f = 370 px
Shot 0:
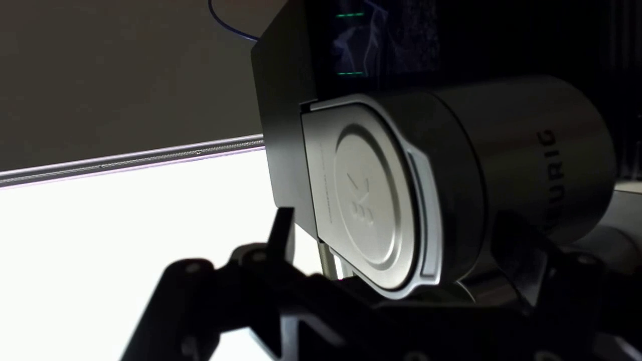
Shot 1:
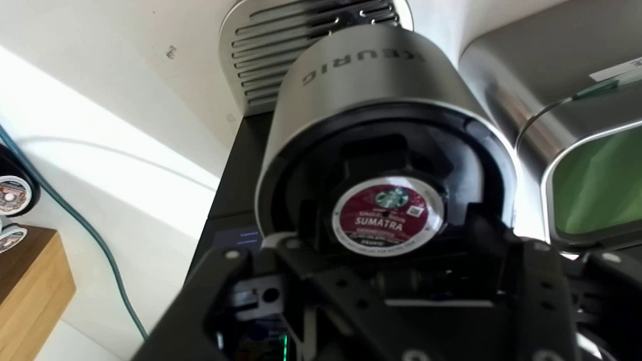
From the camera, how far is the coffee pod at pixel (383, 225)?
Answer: 17.3 cm
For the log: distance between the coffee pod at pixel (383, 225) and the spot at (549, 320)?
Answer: 9.6 cm
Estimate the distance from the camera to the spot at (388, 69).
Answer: 15.3 cm
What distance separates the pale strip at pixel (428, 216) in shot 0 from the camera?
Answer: 16.8 cm
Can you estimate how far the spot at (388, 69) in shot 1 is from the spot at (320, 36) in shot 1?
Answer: 23.7 cm
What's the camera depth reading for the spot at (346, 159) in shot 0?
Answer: 22.4 cm
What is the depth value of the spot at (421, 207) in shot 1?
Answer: 16.3 cm
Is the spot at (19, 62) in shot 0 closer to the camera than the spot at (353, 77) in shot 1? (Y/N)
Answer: N
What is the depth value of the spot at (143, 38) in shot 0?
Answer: 79.3 cm
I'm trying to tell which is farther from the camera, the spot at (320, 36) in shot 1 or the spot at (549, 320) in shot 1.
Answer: the spot at (320, 36) in shot 1
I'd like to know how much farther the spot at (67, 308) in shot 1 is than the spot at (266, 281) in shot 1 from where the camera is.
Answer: 63.0 cm
